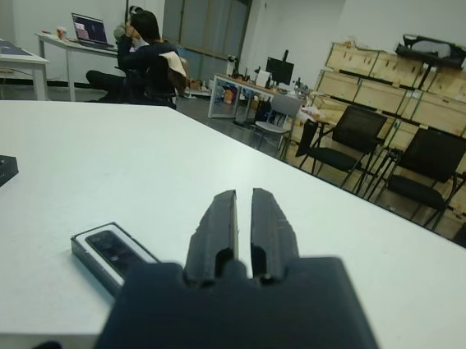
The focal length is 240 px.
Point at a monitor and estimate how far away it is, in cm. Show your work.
Location: (89, 27)
Edges: (74, 26), (104, 30)
Size in pixels = √((104 − 74)² + (30 − 26)²) = 30 px
Real size ≈ 29.2 cm
Distance = focal length × real size ÷ size in pixels = 240 × 29.2 ÷ 30 = 233.6 cm
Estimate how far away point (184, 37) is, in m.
4.13
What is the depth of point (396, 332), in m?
0.28
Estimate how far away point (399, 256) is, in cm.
41.9
